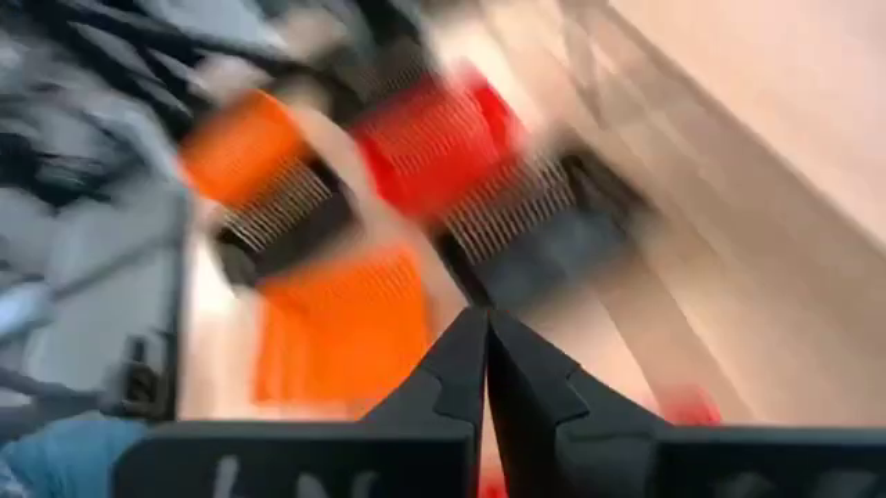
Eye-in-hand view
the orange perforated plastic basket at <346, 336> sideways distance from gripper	Left 4.0 inches
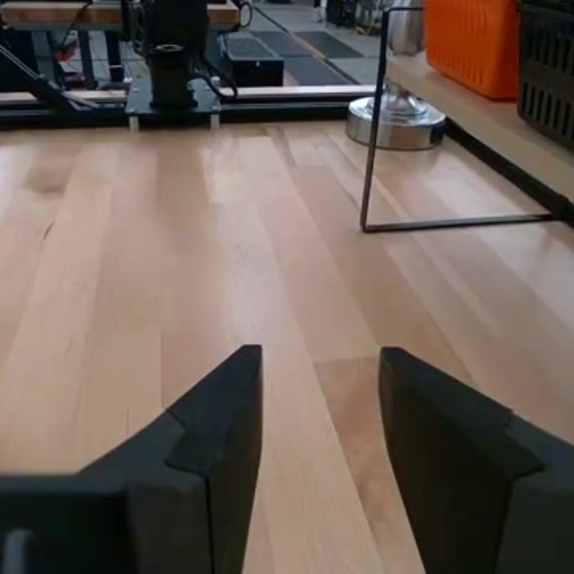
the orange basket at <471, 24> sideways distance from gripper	Right 4.3 inches
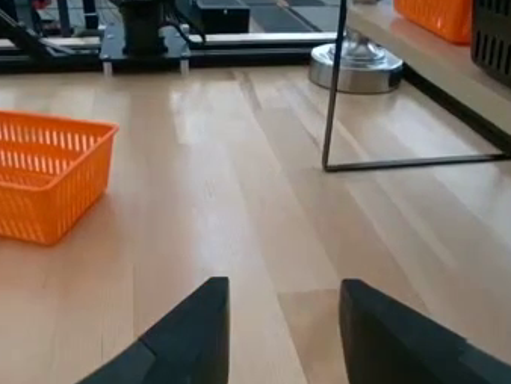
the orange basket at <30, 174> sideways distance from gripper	Left 7.9 inches
